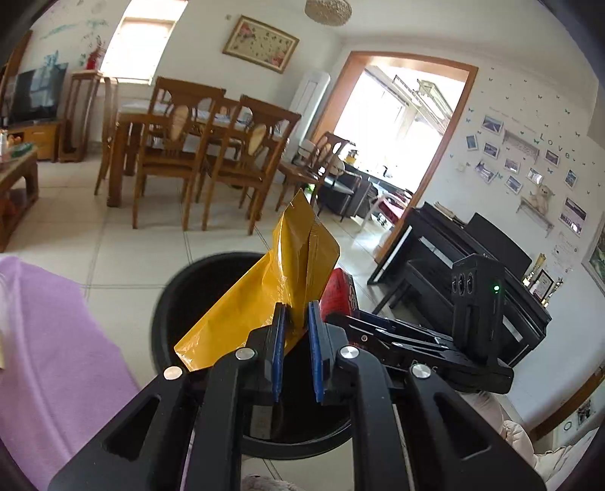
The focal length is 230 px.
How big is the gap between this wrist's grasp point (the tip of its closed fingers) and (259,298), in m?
0.023

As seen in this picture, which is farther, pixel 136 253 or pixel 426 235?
pixel 426 235

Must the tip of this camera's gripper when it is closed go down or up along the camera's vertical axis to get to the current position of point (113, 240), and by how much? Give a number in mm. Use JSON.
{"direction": "up", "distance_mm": 116}

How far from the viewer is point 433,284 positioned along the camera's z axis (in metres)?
1.258

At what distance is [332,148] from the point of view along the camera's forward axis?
244.7 cm

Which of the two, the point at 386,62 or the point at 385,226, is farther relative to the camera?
the point at 385,226

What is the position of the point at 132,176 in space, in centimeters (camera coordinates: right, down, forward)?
(-163.8, -76.3, 181.2)

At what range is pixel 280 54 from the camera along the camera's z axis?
2.434 metres

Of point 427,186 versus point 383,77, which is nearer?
point 427,186

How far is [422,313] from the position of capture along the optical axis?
1650mm

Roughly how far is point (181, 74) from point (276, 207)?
88.84 inches

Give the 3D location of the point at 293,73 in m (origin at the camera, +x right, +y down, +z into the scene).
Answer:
(-0.057, -2.682, 2.737)

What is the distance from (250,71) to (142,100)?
1.517 meters

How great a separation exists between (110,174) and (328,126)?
3091 mm

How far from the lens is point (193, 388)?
63mm

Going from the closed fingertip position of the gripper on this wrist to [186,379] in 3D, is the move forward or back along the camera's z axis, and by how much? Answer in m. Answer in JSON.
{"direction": "back", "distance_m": 0.067}

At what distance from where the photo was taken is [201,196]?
2.013 m

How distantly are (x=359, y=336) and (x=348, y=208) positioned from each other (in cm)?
315.9

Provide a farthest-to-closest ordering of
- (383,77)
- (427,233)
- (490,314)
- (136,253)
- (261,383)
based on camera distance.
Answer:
(383,77) → (427,233) → (136,253) → (490,314) → (261,383)

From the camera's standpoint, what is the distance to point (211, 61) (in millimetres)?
2137

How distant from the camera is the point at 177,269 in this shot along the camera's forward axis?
1.207 meters

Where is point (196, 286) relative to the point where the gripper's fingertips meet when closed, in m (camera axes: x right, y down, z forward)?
(-0.115, 0.004, 0.120)

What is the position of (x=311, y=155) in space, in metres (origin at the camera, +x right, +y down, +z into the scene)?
(0.175, -1.197, 2.683)

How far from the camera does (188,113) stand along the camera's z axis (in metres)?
1.055

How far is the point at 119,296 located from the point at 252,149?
1.198 meters

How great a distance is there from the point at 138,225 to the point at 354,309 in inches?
64.71

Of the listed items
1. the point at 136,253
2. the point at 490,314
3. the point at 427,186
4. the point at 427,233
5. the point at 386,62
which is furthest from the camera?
the point at 386,62
